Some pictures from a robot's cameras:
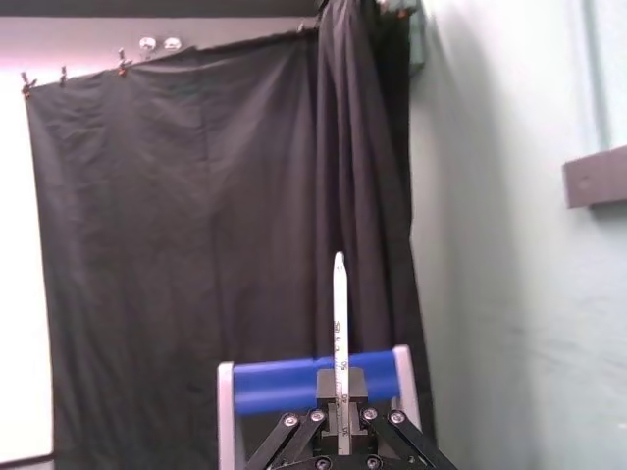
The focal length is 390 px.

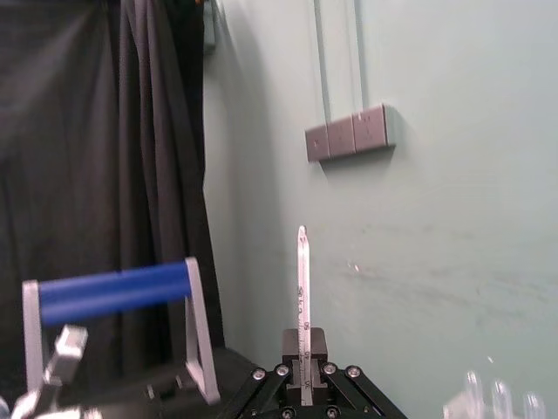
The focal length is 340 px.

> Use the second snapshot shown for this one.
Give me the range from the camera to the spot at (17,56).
115.0 cm
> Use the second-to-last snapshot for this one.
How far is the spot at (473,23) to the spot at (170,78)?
99.6 cm
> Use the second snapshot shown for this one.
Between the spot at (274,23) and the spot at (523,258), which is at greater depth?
The spot at (274,23)
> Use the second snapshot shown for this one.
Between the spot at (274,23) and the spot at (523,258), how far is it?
93.5 cm
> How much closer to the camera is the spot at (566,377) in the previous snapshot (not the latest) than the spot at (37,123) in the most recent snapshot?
37.5 cm
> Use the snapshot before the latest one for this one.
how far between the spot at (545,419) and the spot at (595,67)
73.8 cm
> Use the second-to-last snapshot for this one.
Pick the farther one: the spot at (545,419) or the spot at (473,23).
The spot at (473,23)
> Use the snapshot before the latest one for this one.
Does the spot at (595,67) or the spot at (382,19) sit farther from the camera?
The spot at (382,19)
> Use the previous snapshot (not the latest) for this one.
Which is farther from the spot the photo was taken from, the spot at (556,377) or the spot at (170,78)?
The spot at (170,78)
